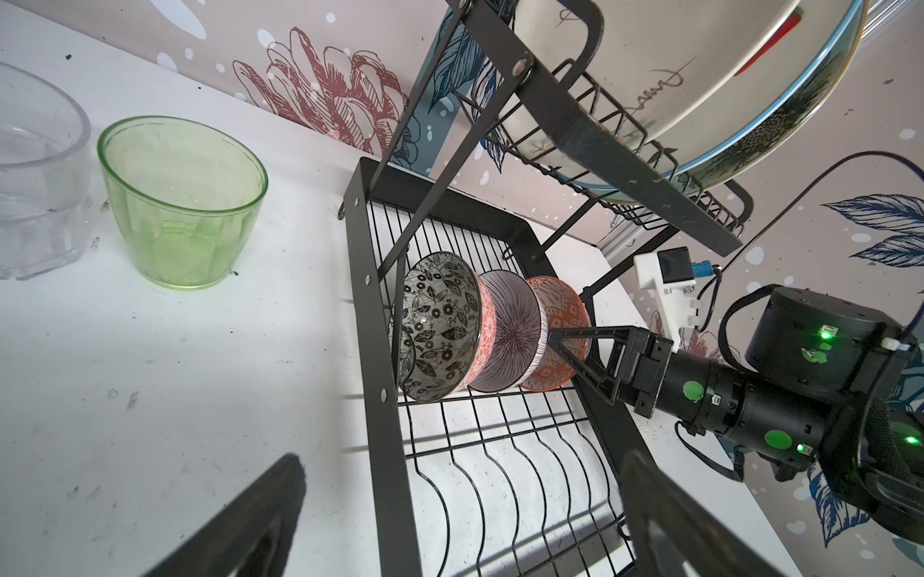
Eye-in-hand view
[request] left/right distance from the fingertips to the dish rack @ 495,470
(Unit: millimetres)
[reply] 36mm to the right to line up with the dish rack @ 495,470.
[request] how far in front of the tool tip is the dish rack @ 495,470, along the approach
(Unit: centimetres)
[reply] 13.5cm from the fingertips.
